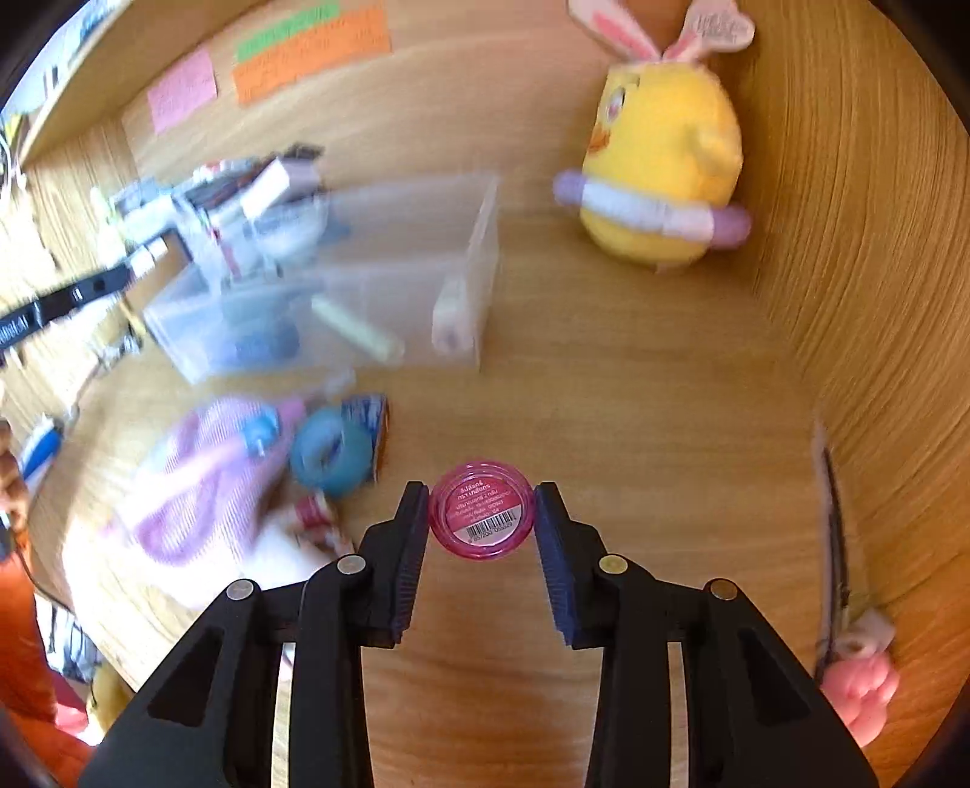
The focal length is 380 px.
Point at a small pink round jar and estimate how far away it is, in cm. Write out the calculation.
Location: (481, 508)
Endpoints: (481, 461), (481, 560)
Span in pixels = 560 − 461 = 99 px
True span ≈ 3.2 cm
Distance = focal length × true span / span in pixels = 380 × 3.2 / 99 = 12.3 cm
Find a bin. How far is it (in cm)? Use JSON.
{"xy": [478, 260], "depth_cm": 17.2}
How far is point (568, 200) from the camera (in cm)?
24.4
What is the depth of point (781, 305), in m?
0.196
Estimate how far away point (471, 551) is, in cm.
11.2
